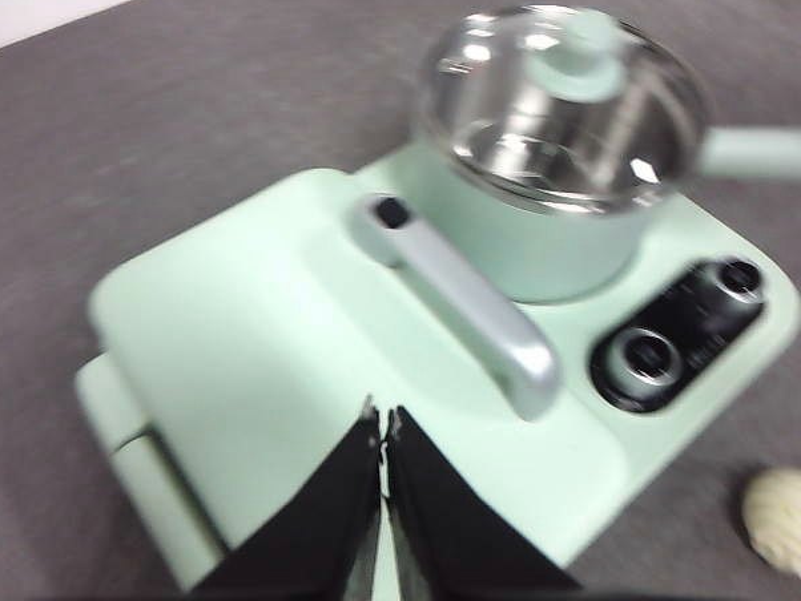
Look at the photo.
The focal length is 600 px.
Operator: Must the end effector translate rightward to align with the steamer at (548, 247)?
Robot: Yes.
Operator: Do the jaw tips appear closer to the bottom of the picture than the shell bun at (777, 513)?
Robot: No.
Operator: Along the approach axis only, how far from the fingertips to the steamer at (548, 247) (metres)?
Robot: Approx. 0.20m.
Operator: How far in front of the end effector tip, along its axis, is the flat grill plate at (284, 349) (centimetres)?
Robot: 17cm more.
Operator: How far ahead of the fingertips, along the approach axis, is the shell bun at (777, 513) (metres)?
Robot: Still 0.15m.
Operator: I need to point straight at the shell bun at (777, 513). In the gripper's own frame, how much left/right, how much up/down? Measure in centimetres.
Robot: The gripper should go 21cm right and 16cm down.
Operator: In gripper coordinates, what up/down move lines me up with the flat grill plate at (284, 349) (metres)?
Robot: Go 0.07m down.
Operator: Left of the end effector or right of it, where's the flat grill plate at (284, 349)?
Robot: From what I can see, left.
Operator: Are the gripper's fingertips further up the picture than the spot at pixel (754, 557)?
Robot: Yes.
